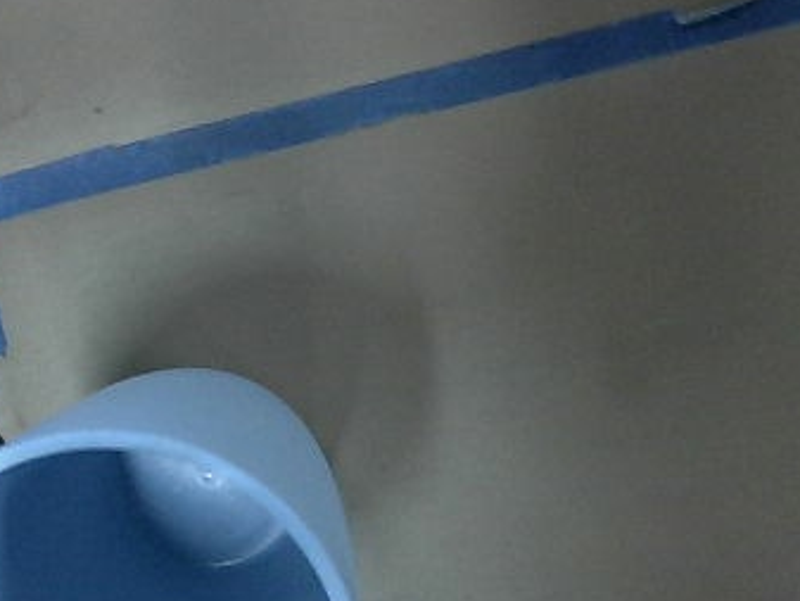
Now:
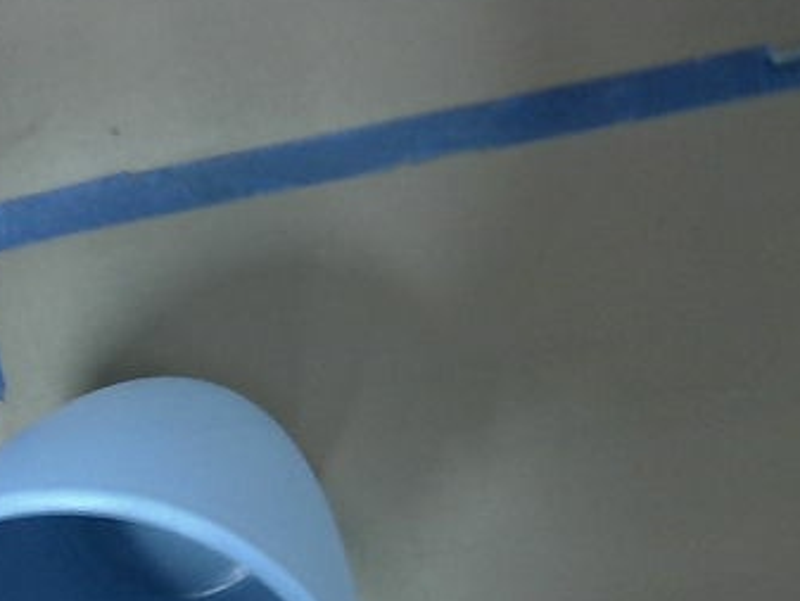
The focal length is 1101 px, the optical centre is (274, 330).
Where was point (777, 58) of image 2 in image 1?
[682, 20]
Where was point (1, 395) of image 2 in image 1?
[3, 351]
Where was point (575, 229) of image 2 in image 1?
[511, 180]
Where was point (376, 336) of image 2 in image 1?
[338, 285]
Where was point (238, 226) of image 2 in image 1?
[211, 191]
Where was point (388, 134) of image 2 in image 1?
[340, 102]
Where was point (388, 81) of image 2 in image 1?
[338, 56]
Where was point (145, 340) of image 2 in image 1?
[132, 298]
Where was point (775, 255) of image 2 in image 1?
[691, 196]
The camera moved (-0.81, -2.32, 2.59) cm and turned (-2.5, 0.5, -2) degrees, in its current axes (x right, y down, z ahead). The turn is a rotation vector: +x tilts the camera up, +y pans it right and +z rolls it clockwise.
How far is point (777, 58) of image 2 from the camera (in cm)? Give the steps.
Same point in image 1: (682, 20)
Lens distortion: small
Without the rotation = (682, 20) rotated by (2.5, -0.5, 2) degrees = (688, -17)
Disparity in x = 688 - 777 = -89 px
Pixels from centre = 688 - 274 = 414 px
Depth = (focal length × move right - pixels from centre × move ahead) / disparity = (1101 × (-0.81) - 414 × 2.59) / (-89) = (-891.81 - 1072.26) / (-89) = -1964.07 / (-89) = 22.1 cm
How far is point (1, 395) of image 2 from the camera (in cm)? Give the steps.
Same point in image 1: (3, 351)
Lens distortion: small
Without the rotation = (3, 351) rotated by (2.5, -0.5, 2) degrees = (-7, 293)
Disparity in y = 293 - 395 = -102 px
Pixels from centre = 293 - 330 = -37 px
Depth = (focal length × move down - pixels from centre × move ahead) / disparity = (1101 × (-2.32) - (-37) × 2.59) / (-102) = (-2554.32 - (-95.83)) / (-102) = -2458.49 / (-102) = 24.1 cm
